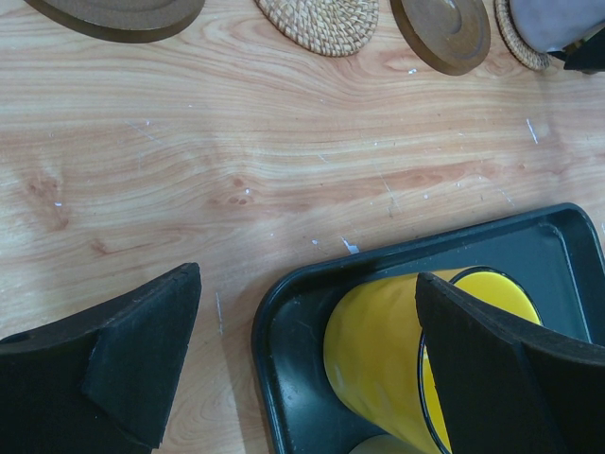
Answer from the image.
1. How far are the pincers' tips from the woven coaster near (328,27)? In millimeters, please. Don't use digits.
One hundred ninety-one millimetres
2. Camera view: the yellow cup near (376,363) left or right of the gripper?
Right
